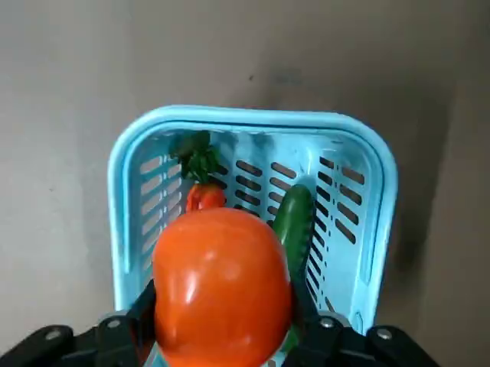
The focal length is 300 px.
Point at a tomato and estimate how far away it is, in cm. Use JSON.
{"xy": [223, 287], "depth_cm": 11.7}
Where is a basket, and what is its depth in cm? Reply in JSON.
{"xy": [272, 151], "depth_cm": 35.0}
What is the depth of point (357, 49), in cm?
32.5
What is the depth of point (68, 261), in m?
0.381
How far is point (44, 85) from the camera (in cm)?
33.0
